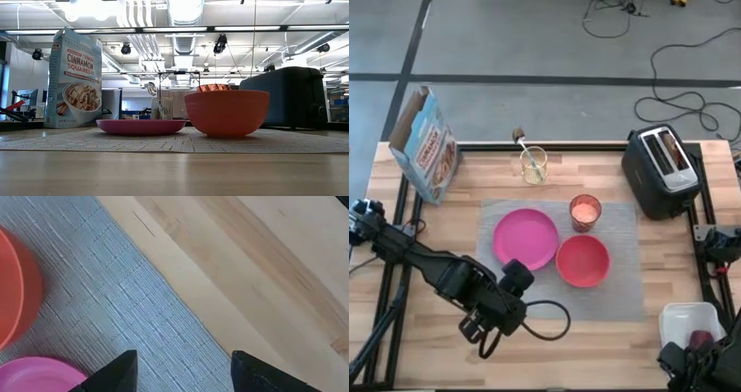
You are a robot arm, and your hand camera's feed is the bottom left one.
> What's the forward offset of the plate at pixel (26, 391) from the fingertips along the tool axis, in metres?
About 0.185 metres
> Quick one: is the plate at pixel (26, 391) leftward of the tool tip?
Yes
